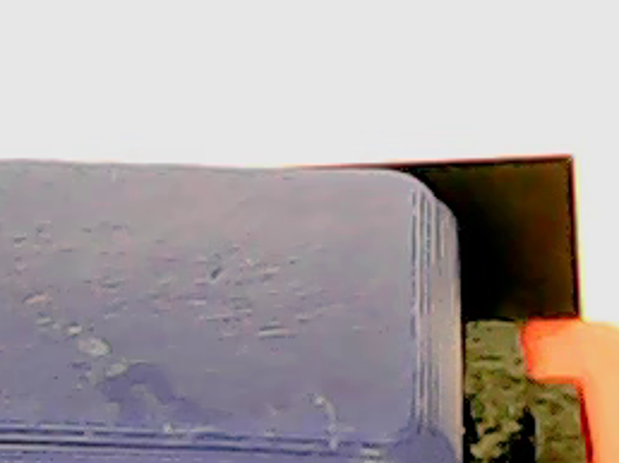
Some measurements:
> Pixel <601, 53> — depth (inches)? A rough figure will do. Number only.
2
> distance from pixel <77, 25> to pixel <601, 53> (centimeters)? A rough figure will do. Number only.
2
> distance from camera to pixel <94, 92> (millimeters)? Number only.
62
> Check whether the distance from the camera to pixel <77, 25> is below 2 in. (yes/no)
no
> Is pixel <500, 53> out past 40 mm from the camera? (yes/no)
yes
